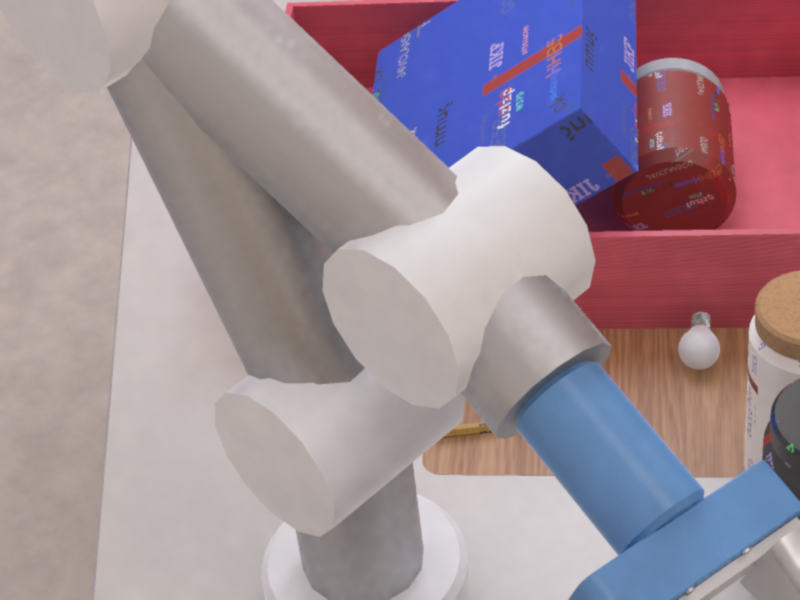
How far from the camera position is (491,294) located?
2.758 feet

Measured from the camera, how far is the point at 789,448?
0.92 meters

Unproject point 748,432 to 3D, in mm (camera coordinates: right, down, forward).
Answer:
(191, 73, 1062)

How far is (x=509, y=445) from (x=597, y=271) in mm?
121

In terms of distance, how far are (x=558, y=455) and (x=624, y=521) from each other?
41 mm

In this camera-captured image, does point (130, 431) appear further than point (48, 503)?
No

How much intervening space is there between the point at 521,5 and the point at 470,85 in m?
0.07

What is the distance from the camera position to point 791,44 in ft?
4.43

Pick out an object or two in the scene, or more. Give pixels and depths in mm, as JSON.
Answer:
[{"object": "jar", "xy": [679, 151], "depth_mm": 1197}]

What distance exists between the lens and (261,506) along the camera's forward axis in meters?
1.12

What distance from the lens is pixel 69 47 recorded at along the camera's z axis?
0.85 m

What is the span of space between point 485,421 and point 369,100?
152 millimetres

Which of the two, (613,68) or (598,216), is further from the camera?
(598,216)

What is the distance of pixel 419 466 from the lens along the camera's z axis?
112.8 centimetres

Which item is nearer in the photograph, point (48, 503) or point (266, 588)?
point (266, 588)

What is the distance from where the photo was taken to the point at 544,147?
3.742ft

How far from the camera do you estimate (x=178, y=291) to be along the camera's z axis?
1.26 m

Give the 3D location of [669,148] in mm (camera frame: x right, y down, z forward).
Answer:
(166, -94, 1198)
